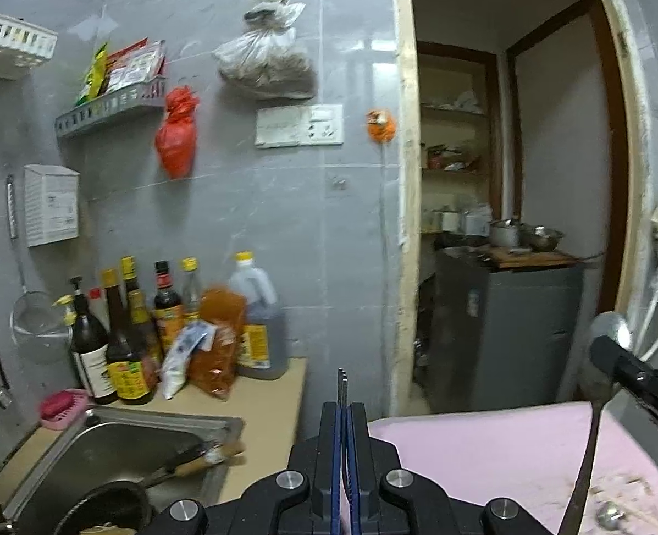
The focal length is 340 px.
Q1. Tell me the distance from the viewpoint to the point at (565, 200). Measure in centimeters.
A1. 125.1 centimeters

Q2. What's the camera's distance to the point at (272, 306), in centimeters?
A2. 64.9 centimeters

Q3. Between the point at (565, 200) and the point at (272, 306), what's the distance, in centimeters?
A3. 138.3 centimeters

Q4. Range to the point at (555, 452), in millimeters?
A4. 389 millimeters

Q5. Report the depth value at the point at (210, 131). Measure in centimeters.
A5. 65.4 centimeters

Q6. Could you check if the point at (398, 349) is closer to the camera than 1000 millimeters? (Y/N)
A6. Y

